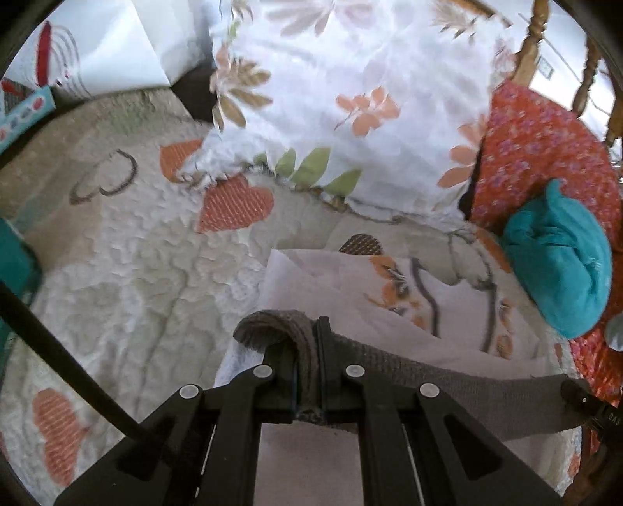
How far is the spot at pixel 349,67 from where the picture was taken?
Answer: 21.7 centimetres
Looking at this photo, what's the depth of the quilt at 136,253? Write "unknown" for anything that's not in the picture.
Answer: 18.8 centimetres
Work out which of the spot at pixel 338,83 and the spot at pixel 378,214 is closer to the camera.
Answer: The spot at pixel 338,83
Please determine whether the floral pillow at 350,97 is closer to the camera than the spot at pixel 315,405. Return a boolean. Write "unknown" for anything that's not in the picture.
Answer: False
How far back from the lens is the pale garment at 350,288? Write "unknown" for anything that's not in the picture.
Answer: 22.6 centimetres
